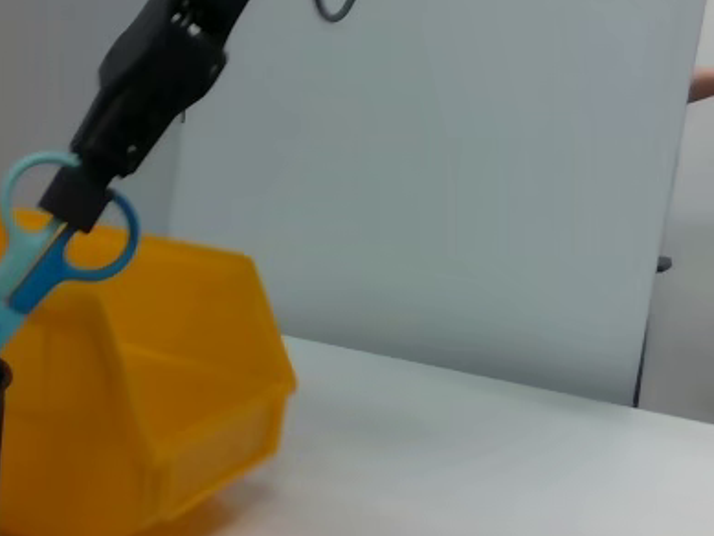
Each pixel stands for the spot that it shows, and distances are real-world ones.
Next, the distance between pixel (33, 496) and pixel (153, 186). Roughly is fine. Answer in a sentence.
distance from pixel (33, 496) to pixel (153, 186) is roughly 19 inches
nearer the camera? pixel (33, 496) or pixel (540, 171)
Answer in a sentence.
Between pixel (33, 496) and pixel (540, 171), the one more in the foreground is pixel (33, 496).
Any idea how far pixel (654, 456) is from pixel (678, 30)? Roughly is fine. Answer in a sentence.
Pixel (678, 30) lies at a distance from pixel (654, 456) of about 12 inches.
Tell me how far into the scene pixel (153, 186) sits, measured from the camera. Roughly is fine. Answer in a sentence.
From the lens, pixel (153, 186) is about 36 inches away.
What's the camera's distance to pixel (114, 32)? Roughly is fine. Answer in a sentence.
Measured from the camera, pixel (114, 32) is 32 inches away.
